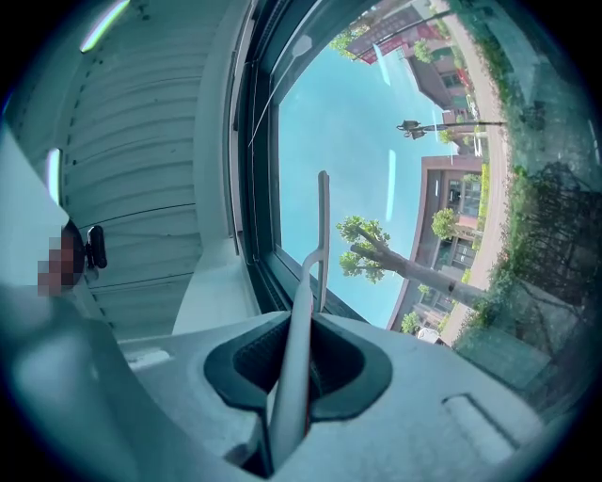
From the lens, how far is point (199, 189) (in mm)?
1014

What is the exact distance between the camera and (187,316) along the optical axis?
29.3 cm

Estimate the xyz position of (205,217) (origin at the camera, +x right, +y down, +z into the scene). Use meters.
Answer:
(-0.821, -0.203, 1.081)

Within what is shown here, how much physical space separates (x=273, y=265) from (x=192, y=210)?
4.093 ft

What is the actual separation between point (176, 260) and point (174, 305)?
579 mm

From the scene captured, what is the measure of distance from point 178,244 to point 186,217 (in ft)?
0.922

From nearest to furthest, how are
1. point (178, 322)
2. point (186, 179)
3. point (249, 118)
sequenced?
point (178, 322), point (249, 118), point (186, 179)

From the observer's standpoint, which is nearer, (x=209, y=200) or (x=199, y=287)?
(x=199, y=287)

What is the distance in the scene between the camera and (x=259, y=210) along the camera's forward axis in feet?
1.517

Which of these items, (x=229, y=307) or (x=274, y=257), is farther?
(x=274, y=257)

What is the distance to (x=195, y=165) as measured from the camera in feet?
3.135

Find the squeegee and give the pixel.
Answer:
(323, 234)

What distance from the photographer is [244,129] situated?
0.381 meters

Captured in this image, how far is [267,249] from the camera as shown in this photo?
53.4 centimetres

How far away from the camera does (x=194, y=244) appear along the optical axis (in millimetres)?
1233

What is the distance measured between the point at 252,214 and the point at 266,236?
0.106m

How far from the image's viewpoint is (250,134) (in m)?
0.373

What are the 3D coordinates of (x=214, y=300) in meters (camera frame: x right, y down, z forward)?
(-0.256, 0.175, 0.368)
